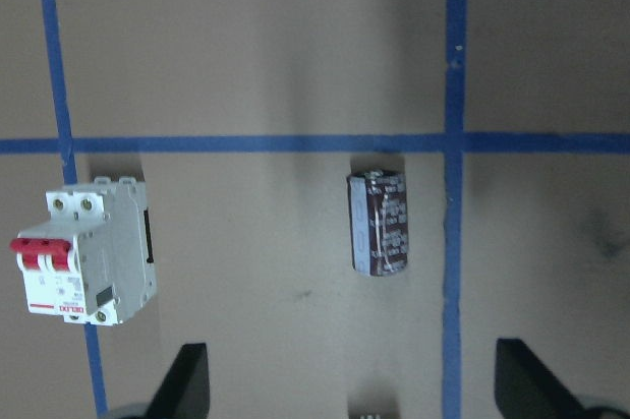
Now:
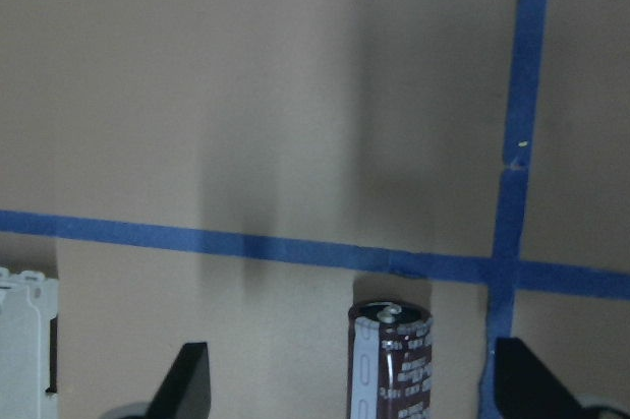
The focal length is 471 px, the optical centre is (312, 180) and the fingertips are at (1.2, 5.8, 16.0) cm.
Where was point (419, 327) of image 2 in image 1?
[393, 179]
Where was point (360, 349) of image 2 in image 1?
[355, 197]
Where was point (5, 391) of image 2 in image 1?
[123, 254]
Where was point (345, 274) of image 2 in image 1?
[344, 155]
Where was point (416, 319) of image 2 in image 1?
[391, 175]
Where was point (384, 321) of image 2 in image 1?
[369, 178]
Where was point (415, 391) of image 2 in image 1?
[394, 221]
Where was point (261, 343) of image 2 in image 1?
[290, 210]
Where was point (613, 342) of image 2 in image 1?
[533, 183]
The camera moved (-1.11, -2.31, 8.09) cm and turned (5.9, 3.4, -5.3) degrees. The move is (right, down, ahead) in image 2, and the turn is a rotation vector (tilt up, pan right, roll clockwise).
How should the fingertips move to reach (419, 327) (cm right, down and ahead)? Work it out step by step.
Same point in image 1: (393, 179)
Lens distortion: small
With the camera's turn undone = (393, 179) rotated by (-5.9, -3.4, 5.3) degrees = (362, 234)
Parallax in y = 234 - 327 = -93 px
Pixels from centre = 234 - 180 = 54 px
Depth = (focal length × move down - pixels from centre × move ahead) / parallax = (471 × (-2.31) - 54 × 8.09) / (-93) = (-1088.01 - 436.86) / (-93) = -1524.87 / (-93) = 16.4 cm
Right of the camera = (x - centre x) × depth / focal length = (419 - 312) × 16.4 / 471 = 3.7 cm
Down from the camera = (y - centre y) × depth / focal length = (327 - 180) × 16.4 / 471 = 5.1 cm
Offset = (right, down, depth) - fingertips = (3.7, 5.1, 16.4) - (1.2, 5.8, 16.0) = (2.5, -0.7, 0.4) cm
Would closing now pinch that exact spot? maybe
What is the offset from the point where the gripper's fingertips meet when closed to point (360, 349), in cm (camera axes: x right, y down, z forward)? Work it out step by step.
Same point in image 1: (355, 197)
Lens distortion: small
With the camera's turn undone = (355, 197) rotated by (-5.9, -3.4, 5.3) degrees = (323, 248)
Parallax in y = 248 - 349 = -101 px
Pixels from centre = 248 - 180 = 68 px
Depth = (focal length × move down - pixels from centre × move ahead) / parallax = (471 × (-2.31) - 68 × 8.09) / (-101) = (-1088.01 - 550.12) / (-101) = -1638.13 / (-101) = 16.2 cm
Right of the camera = (x - centre x) × depth / focal length = (360 - 312) × 16.2 / 471 = 1.7 cm
Down from the camera = (y - centre y) × depth / focal length = (349 - 180) × 16.2 / 471 = 5.8 cm
Offset = (right, down, depth) - fingertips = (1.7, 5.8, 16.2) - (1.2, 5.8, 16.0) = (0.5, 0.0, 0.2) cm
Would closing now pinch that exact spot? yes
